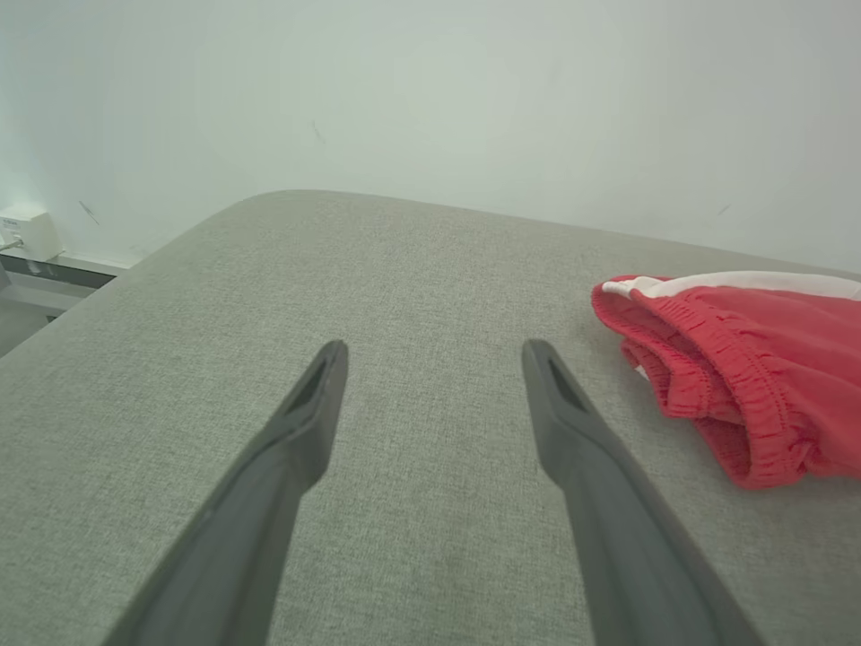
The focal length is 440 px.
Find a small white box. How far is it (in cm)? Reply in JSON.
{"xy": [24, 221], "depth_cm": 77.8}
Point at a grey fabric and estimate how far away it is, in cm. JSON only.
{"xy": [29, 501], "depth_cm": 18.7}
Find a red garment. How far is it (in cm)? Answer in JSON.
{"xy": [813, 387], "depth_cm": 18.7}
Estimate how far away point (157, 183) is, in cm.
72.4
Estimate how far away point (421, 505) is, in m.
0.195
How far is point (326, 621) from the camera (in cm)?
16.0
